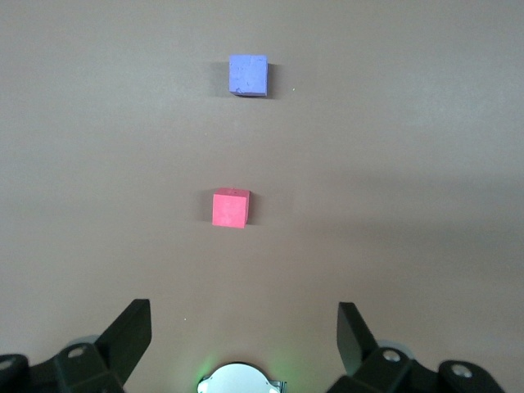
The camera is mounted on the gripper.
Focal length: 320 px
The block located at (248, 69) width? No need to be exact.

6 cm

